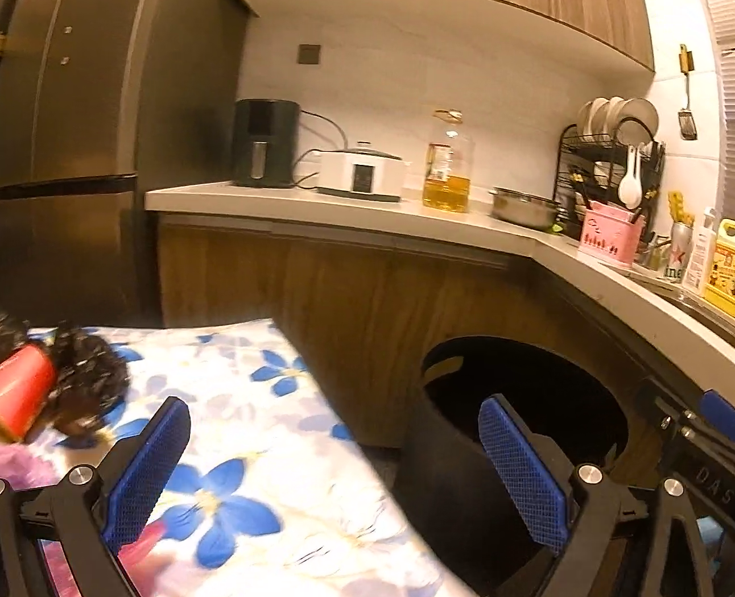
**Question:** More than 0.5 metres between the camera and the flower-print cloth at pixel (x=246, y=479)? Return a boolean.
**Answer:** false

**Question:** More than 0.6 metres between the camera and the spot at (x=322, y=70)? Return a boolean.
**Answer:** true

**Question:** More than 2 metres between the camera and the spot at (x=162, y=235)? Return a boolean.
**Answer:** false

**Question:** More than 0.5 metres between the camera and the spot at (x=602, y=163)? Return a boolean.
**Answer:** true

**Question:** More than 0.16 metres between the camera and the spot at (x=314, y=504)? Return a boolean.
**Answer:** true

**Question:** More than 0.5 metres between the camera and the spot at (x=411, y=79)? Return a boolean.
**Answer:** true

